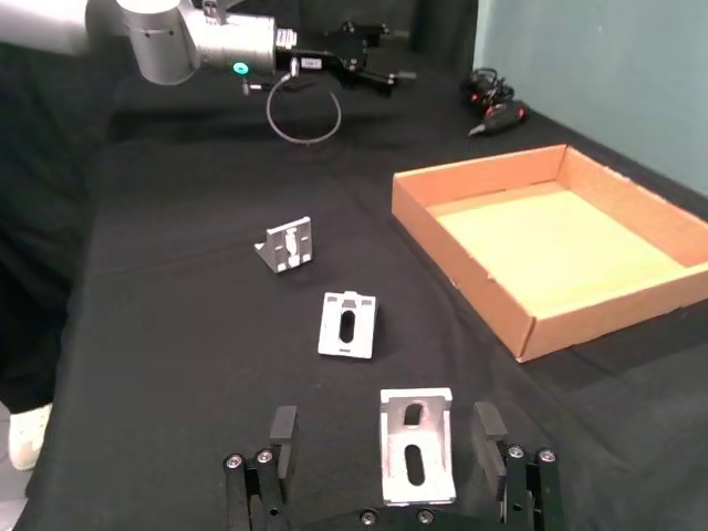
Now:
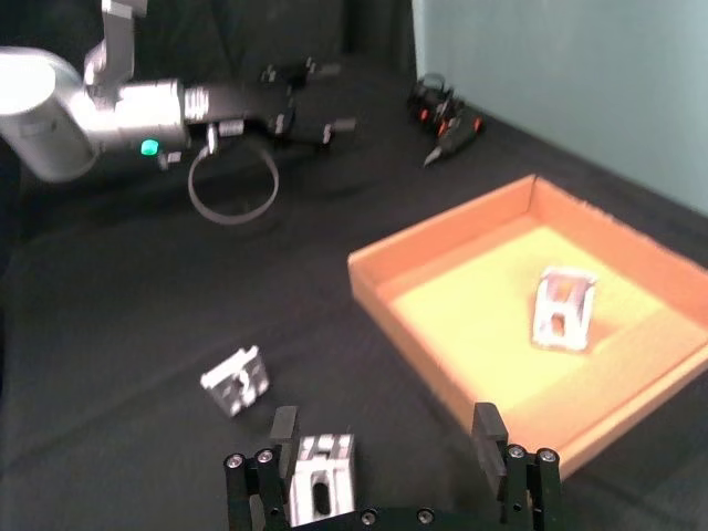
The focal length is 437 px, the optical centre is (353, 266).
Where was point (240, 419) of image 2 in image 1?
[284, 276]
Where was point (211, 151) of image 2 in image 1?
[293, 75]
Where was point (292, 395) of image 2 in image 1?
[331, 269]
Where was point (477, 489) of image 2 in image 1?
[478, 348]
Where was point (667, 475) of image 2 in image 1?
[644, 362]
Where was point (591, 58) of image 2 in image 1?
[638, 81]
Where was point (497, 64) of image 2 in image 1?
[548, 83]
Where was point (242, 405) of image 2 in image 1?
[288, 266]
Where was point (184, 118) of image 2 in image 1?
[275, 47]
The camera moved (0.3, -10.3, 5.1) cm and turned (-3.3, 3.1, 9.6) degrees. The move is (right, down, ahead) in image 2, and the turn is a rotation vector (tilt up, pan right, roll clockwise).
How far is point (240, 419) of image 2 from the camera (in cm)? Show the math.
In image 1: (284, 276)
Lens distortion: small
With the camera's turn undone = (284, 276) rotated by (3.3, -3.1, -9.6) degrees = (260, 264)
Disparity in y = 264 − 419 = -155 px
Pixels from centre = 264 − 266 = -2 px
Depth = (focal length × move down − pixels from centre × move ahead) / disparity = (437 × (-10.3) − (-2) × 5.1) / (-155) = (-4501.1 − (-10.2)) / (-155) = -4490.9 / (-155) = 29.0 cm
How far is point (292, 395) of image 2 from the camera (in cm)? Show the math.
In image 1: (331, 269)
Lens distortion: small
With the camera's turn undone = (331, 269) rotated by (3.3, -3.1, -9.6) degrees = (306, 250)
Disparity in y = 250 − 395 = -145 px
Pixels from centre = 250 − 266 = -16 px
Depth = (focal length × move down − pixels from centre × move ahead) / disparity = (437 × (-10.3) − (-16) × 5.1) / (-145) = (-4501.1 − (-81.6)) / (-145) = -4419.5 / (-145) = 30.5 cm
